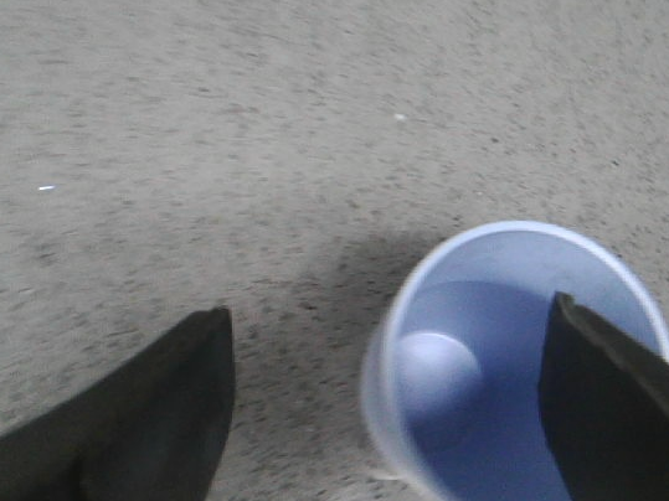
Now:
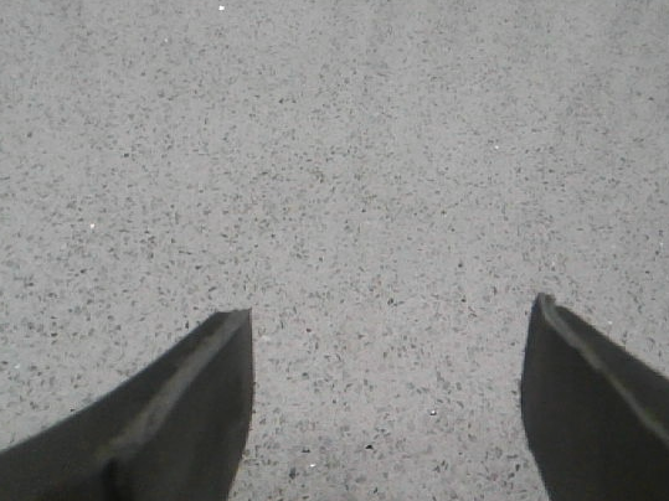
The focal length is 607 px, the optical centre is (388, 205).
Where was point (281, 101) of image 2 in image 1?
hidden
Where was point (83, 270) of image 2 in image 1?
out of view
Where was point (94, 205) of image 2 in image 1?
out of view
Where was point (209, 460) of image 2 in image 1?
on the gripper
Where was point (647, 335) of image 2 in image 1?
out of view
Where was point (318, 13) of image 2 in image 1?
[208, 173]
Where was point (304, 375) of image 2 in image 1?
out of view
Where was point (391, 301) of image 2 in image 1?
out of view
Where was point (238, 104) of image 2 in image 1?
hidden
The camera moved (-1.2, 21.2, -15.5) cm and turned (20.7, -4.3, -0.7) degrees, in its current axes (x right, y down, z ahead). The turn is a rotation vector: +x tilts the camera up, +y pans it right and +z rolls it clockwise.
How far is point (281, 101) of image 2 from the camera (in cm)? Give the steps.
In image 1: hidden, so can't triangulate
Depth ≈ 34.9 cm
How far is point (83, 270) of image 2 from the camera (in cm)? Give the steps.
In image 1: out of view, so can't triangulate
Depth ≈ 26.0 cm
